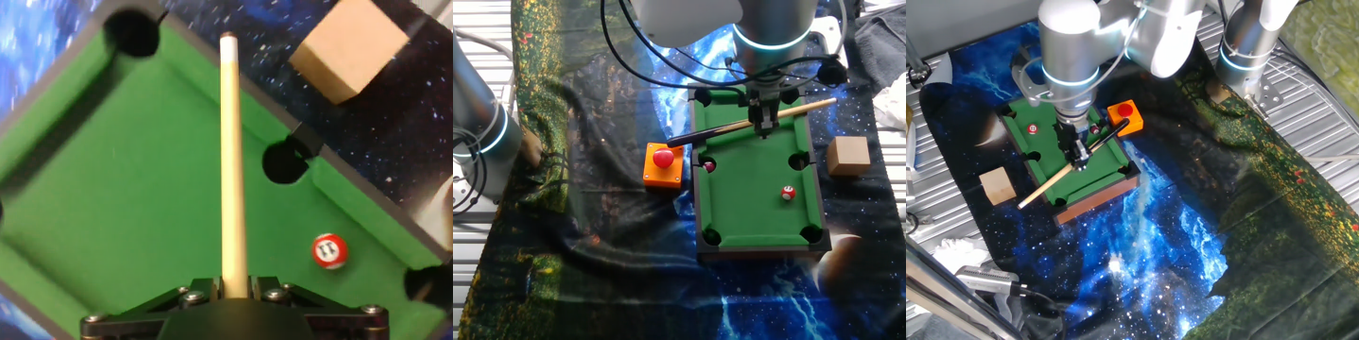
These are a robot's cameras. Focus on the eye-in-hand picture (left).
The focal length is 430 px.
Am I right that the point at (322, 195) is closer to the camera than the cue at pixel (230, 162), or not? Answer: no
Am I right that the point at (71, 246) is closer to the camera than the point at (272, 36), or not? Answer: yes
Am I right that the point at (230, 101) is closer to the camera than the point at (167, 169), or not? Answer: yes
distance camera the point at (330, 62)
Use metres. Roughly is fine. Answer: 0.31
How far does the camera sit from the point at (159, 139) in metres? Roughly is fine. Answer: 0.32
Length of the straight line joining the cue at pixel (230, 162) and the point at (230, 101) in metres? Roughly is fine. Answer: 0.03
